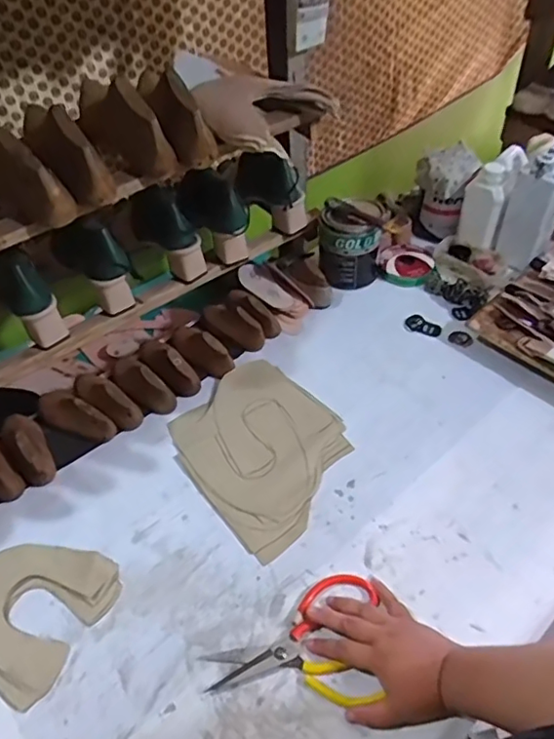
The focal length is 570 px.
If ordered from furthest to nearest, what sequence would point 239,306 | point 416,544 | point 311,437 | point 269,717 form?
point 239,306, point 311,437, point 416,544, point 269,717

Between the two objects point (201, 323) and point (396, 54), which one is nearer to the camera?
point (201, 323)

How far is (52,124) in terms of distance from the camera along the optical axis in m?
0.699

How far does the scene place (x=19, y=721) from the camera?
0.606m

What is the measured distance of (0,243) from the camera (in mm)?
676

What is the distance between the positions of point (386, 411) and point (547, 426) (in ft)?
0.757

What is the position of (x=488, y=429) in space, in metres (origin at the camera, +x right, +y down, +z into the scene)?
(0.298, 0.085, 0.809)

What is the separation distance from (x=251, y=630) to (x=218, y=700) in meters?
0.078

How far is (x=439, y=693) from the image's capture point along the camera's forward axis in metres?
0.569

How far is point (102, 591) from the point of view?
68.9 cm

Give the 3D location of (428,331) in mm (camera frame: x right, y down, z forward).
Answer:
(256, -63, 967)

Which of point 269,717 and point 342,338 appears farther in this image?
point 342,338

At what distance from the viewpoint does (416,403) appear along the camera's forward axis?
85.3cm

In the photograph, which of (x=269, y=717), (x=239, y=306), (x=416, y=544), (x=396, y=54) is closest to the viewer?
(x=269, y=717)

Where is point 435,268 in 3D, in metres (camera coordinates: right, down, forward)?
(0.288, -0.184, 1.041)

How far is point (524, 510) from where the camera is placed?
74.0 cm

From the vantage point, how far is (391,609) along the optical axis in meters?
0.655

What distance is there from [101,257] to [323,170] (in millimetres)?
819

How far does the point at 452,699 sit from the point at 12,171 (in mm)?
754

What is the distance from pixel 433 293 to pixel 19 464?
72.4 cm

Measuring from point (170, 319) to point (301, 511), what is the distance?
1.972ft

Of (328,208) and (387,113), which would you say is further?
(387,113)

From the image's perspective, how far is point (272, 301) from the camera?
100.9 centimetres
